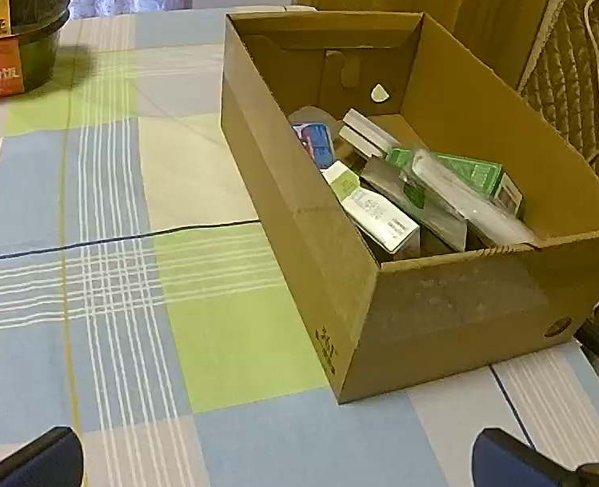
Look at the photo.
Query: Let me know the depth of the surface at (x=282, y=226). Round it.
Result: 44cm
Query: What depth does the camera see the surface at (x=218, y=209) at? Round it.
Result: 52cm
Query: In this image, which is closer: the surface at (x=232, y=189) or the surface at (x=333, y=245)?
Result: the surface at (x=333, y=245)
